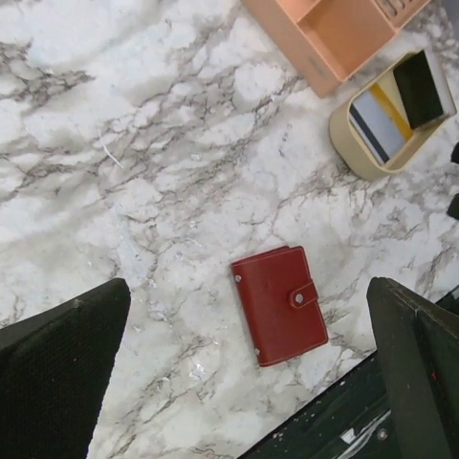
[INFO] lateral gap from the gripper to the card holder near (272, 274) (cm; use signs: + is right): 1.2
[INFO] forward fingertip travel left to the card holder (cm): 15.1
